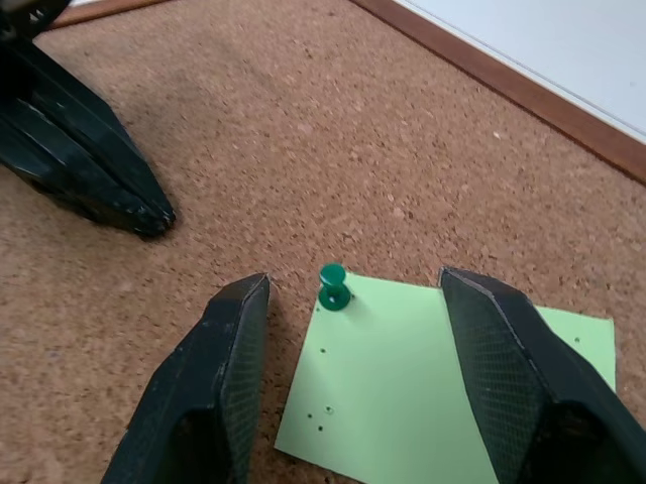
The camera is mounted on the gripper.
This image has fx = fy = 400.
Quick sanity check: the spot at pixel (257,258) more than 0.09 m out from the camera? Answer: Yes.
For this image, determine the depth of the green pushpin located at (333,285). Answer: 0.10 m.
What's the depth of the green note located at (423,374) in this frame? Answer: 0.10 m.
Report the depth value at the spot at pixel (58,379). Answer: 0.10 m.
Find how much deeper the spot at pixel (620,131) is than the spot at pixel (352,298) in this image. Answer: 0.04 m.
how far away is the spot at pixel (565,311) from the green note located at (423,374) Answer: 0.05 m.
